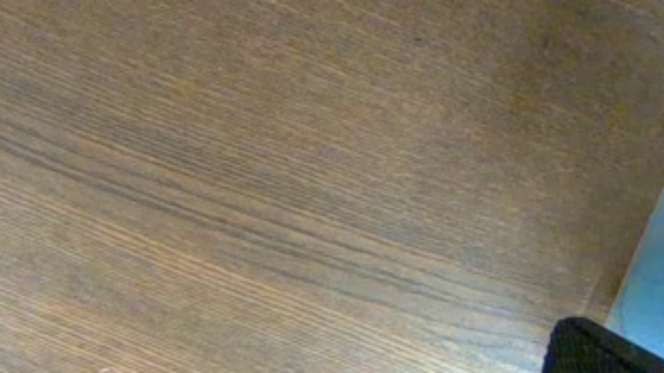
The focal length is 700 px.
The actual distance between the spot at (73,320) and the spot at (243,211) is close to 9.4 cm.
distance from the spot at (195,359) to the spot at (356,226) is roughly 9.6 cm
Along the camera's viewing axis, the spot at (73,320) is 31.6 cm out.
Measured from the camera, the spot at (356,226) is 32.4 cm away.
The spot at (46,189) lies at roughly 30.3 cm from the camera.
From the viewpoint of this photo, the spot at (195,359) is 32.6 cm away.
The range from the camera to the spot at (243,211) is 31.7 cm.
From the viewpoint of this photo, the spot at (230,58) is 30.4 cm away.
